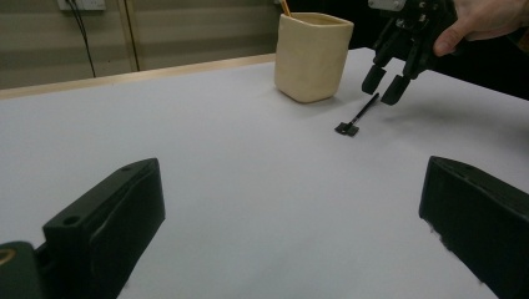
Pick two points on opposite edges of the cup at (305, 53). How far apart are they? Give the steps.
Physical span ≈ 10.0 cm
Opposite edges: (276, 47), (344, 63)
Span in the image = √((344 - 276)² + (63 - 47)²) = 70 px
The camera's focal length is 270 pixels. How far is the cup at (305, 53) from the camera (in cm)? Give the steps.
Depth = focal length · physical span / span in the image = 270 · 10.0 / 70 = 38.6 cm
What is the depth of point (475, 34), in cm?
33.3
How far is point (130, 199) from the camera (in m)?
0.070
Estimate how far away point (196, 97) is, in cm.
38.6
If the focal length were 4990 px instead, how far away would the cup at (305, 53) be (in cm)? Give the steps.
Depth = focal length · physical span / span in the image = 4990 · 10.0 / 70 = 712.9 cm
